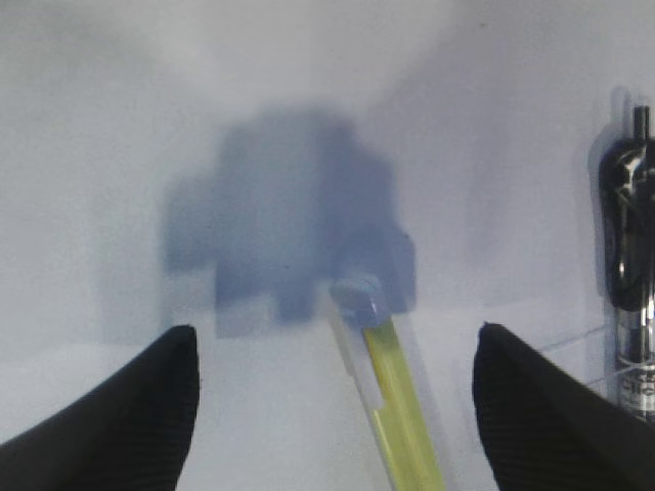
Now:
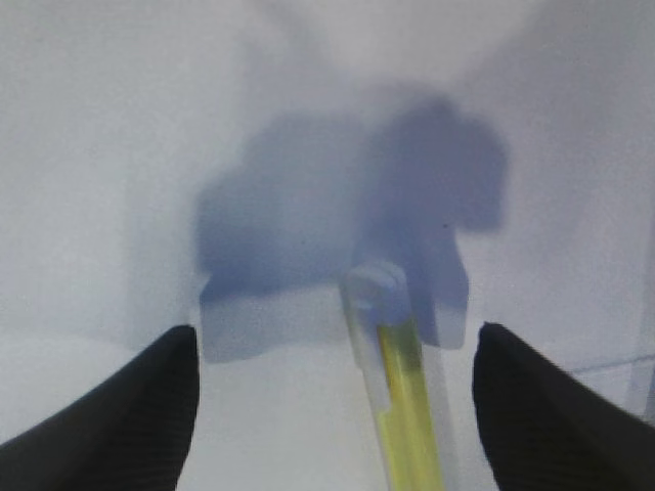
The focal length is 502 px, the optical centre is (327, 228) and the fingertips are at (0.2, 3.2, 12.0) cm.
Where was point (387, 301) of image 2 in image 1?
[368, 306]
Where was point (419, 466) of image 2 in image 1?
[417, 459]
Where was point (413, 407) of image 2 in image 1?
[404, 401]
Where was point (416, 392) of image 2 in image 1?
[403, 386]
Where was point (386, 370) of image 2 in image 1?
[375, 369]
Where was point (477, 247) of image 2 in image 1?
[435, 249]
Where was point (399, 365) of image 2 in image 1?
[386, 363]
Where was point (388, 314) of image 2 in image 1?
[370, 318]
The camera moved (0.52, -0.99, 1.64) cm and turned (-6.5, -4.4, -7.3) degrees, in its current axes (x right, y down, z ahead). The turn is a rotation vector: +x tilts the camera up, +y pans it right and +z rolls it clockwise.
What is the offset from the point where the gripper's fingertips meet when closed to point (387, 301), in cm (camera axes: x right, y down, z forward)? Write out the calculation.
In image 1: (368, 306)
Lens distortion: small
With the camera's turn undone = (368, 306) rotated by (6.5, 4.4, 7.3) degrees = (400, 256)
Parallax in y = 256 − 301 = -45 px
Pixels from centre = 256 − 228 = 28 px
Depth = (focal length × move down − pixels from centre × move ahead) / parallax = (502 × (-0.99) − 28 × 1.64) / (-45) = (-496.98 − 45.92) / (-45) = -542.9 / (-45) = 12.1 cm
Right of the camera = (x − centre x) × depth / focal length = (387 − 327) × 12.1 / 502 = 1.4 cm
Down from the camera = (y − centre y) × depth / focal length = (301 − 228) × 12.1 / 502 = 1.8 cm
Offset = (right, down, depth) − fingertips = (1.4, 1.8, 12.1) − (0.2, 3.2, 12.0) = (1.2, -1.4, 0.1) cm
Between the fingers? maybe
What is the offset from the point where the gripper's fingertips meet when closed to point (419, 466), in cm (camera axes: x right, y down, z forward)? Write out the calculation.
In image 1: (417, 459)
Lens distortion: small
With the camera's turn undone = (417, 459) rotated by (6.5, 4.4, 7.3) degrees = (426, 407)
Parallax in y = 407 − 466 = -59 px
Pixels from centre = 407 − 228 = 179 px
Depth = (focal length × move down − pixels from centre × move ahead) / parallax = (502 × (-0.99) − 179 × 1.64) / (-59) = (-496.98 − 293.56) / (-59) = -790.54 / (-59) = 13.4 cm
Right of the camera = (x − centre x) × depth / focal length = (419 − 327) × 13.4 / 502 = 2.5 cm
Down from the camera = (y − centre y) × depth / focal length = (466 − 228) × 13.4 / 502 = 6.4 cm
Offset = (right, down, depth) − fingertips = (2.5, 6.4, 13.4) − (0.2, 3.2, 12.0) = (2.3, 3.2, 1.4) cm
Between the fingers? no
